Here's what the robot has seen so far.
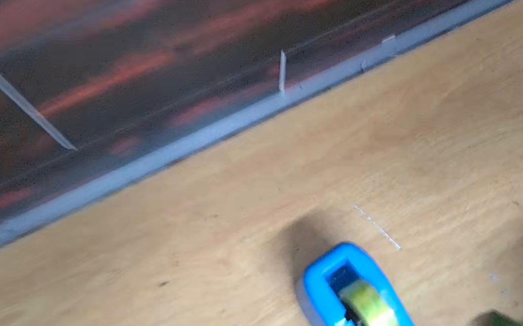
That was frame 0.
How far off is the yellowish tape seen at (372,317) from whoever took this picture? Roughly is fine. From the lens, the yellowish tape seen at (372,317) is about 21 centimetres away.
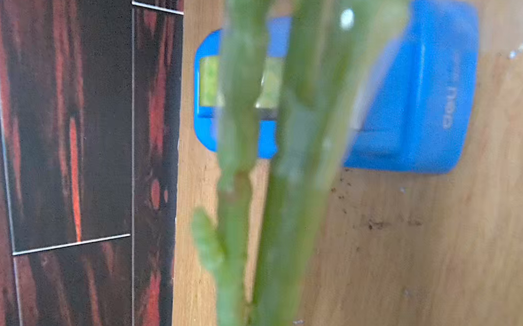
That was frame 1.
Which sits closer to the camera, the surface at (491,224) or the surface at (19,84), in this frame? Weighing the surface at (491,224) against the surface at (19,84) for camera distance, the nearer is the surface at (491,224).
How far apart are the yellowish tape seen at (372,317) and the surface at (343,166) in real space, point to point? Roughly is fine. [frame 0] The real-world distance between the yellowish tape seen at (372,317) and the surface at (343,166) is approximately 14 centimetres.
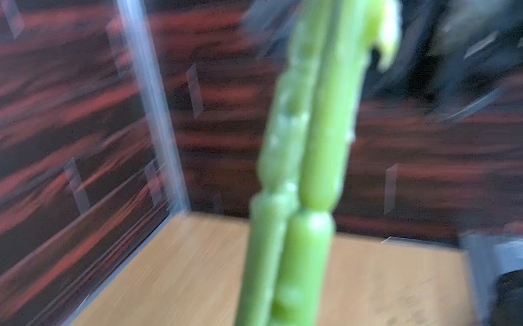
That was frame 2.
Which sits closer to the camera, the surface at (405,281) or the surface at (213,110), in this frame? Of the surface at (405,281) and the surface at (213,110), nearest the camera position is the surface at (405,281).
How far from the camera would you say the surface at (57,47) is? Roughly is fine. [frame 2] Measured from the camera, the surface at (57,47) is 59 centimetres away.
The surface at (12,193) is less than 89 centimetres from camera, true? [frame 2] Yes.
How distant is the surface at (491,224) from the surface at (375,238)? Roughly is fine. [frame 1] Measured in 3D, the distance from the surface at (375,238) to the surface at (491,224) is 4 centimetres.
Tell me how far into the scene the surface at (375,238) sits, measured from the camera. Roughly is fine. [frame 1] The surface at (375,238) sits 14 centimetres from the camera.
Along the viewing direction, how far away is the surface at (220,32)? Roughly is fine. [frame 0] The distance between the lens and the surface at (220,32) is 26 centimetres.
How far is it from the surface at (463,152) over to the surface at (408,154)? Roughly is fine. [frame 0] Measured point to point, the surface at (463,152) and the surface at (408,154) are 5 centimetres apart.
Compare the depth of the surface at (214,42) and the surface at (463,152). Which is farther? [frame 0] From the camera's viewpoint, the farther of the surface at (214,42) and the surface at (463,152) is the surface at (463,152).
